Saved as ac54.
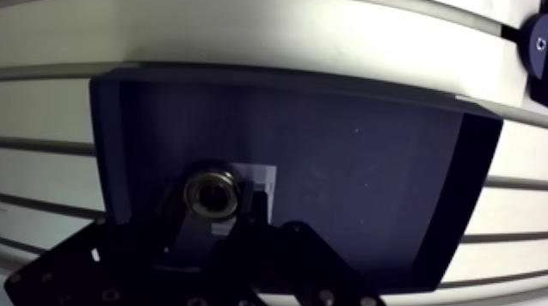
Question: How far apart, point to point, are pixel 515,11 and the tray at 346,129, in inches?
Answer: approx. 5.3 inches

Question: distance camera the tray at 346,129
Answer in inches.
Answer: approx. 6.8 inches

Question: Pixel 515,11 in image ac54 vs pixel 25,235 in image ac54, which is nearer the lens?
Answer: pixel 515,11 in image ac54

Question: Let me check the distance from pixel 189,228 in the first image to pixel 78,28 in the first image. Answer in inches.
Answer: approx. 5.5 inches

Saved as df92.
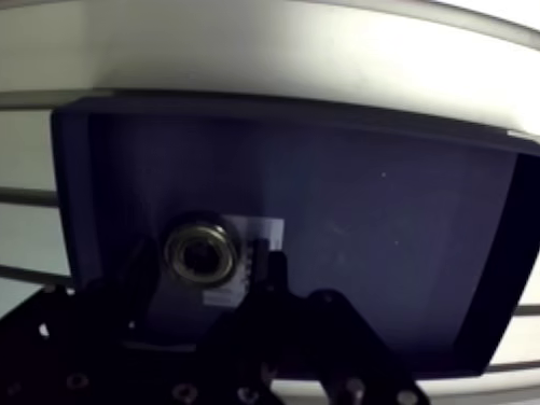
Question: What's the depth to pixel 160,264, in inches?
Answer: approx. 7.5 inches

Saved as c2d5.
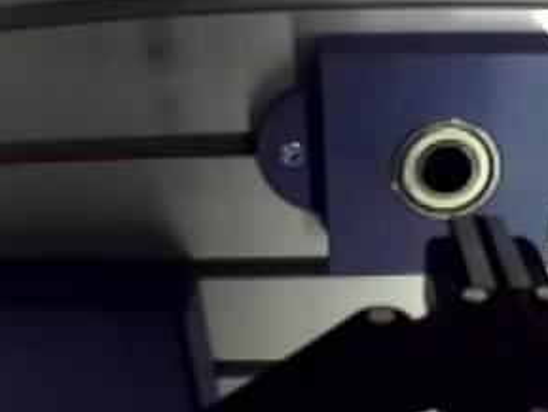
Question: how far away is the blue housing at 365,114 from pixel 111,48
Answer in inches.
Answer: approx. 3.5 inches

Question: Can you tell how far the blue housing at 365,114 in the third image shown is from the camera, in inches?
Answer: approx. 8.4 inches

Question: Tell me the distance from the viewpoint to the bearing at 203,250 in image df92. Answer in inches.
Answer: approx. 7.1 inches

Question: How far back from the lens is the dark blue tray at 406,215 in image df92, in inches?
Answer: approx. 7.1 inches

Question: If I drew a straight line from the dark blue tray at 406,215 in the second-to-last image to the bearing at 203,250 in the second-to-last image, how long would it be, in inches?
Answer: approx. 3.6 inches

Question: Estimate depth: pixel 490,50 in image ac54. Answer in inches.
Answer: approx. 6.2 inches

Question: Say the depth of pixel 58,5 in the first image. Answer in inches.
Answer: approx. 5.8 inches

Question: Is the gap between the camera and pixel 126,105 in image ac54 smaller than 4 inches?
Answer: no

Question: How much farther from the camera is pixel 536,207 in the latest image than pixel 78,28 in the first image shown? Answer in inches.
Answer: 2.8 inches

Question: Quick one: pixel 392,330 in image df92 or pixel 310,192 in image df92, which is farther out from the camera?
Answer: pixel 392,330 in image df92

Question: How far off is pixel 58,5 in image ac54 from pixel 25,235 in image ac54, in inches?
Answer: approx. 7.4 inches

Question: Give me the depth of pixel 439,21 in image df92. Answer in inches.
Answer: approx. 6.1 inches

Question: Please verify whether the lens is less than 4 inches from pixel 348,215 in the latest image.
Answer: no

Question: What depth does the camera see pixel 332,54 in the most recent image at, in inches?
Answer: approx. 8.2 inches

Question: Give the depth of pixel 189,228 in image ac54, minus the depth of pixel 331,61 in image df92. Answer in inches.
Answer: 1.5 inches

